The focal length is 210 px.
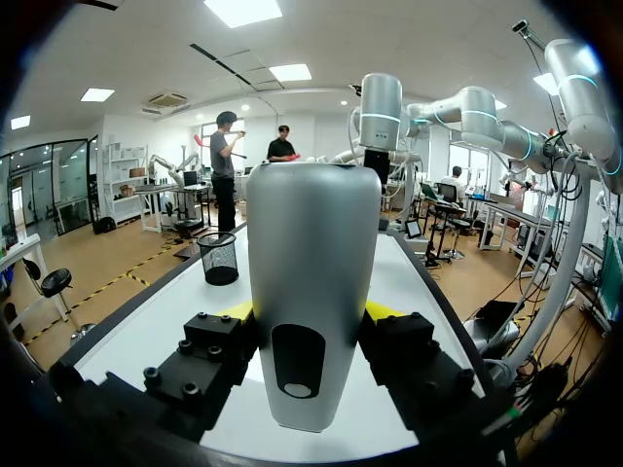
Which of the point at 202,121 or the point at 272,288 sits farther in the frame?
the point at 202,121

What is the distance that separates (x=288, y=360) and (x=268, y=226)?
6.3 centimetres

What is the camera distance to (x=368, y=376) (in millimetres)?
209

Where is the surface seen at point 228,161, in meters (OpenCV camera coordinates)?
(-0.975, -0.766, 2.198)

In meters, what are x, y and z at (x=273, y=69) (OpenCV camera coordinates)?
(-0.602, -2.483, 2.502)

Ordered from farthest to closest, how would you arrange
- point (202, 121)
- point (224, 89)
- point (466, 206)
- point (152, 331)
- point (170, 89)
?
point (202, 121), point (466, 206), point (224, 89), point (170, 89), point (152, 331)

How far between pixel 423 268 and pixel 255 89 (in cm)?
429.8

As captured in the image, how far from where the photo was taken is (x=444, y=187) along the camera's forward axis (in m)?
3.03

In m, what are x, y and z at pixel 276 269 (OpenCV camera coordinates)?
(-0.013, 0.016, 0.076)

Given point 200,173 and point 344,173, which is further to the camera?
point 200,173

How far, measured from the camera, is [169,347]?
0.705ft

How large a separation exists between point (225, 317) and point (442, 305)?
421 millimetres

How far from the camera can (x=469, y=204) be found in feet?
11.42

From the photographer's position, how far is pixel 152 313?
273 millimetres

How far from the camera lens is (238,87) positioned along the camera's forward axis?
3.14 m

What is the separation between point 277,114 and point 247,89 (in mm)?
1729

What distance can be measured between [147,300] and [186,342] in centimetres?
38.7

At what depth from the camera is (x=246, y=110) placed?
4.50 metres

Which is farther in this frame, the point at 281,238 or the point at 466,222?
the point at 466,222

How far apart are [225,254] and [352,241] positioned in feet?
1.26

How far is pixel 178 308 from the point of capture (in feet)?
1.00

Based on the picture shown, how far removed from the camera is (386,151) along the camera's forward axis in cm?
43.5

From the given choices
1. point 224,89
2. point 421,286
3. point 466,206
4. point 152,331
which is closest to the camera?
point 152,331
